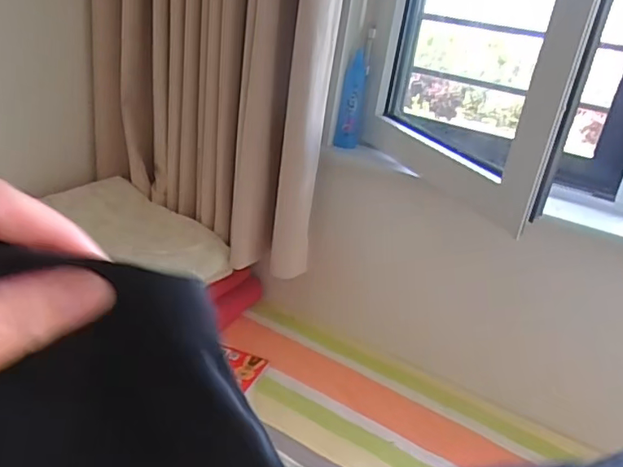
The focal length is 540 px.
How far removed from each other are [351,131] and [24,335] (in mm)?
1140

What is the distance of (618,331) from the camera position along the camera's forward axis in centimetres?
110.3

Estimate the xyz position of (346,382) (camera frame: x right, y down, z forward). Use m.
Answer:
(0.080, 0.342, 1.244)

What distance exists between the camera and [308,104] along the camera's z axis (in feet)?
3.522

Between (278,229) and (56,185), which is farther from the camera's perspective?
(56,185)

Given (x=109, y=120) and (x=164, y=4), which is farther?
(x=109, y=120)

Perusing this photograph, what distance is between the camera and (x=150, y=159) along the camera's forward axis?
138.4 centimetres

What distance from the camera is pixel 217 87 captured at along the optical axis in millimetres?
1180

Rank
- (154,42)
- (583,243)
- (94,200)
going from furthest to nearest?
(94,200)
(154,42)
(583,243)

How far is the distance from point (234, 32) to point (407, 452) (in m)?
0.900

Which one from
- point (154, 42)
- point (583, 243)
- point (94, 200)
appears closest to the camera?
point (583, 243)

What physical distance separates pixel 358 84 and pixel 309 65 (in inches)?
8.11

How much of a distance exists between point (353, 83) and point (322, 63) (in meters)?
0.176

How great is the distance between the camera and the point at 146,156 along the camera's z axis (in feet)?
4.535

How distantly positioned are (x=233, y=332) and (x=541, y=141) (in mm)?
858

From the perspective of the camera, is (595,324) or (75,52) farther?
(75,52)

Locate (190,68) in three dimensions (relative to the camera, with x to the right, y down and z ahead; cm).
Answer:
(-26.9, -36.8, 121.2)

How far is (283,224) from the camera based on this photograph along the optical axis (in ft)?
3.905

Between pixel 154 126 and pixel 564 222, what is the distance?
965 mm

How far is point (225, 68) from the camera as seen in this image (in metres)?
1.150

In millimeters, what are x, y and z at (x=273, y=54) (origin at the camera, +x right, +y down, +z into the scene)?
(-75, -348, 1058)

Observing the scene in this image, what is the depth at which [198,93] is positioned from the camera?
122.3 centimetres

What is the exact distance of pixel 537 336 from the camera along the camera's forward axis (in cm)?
116.9
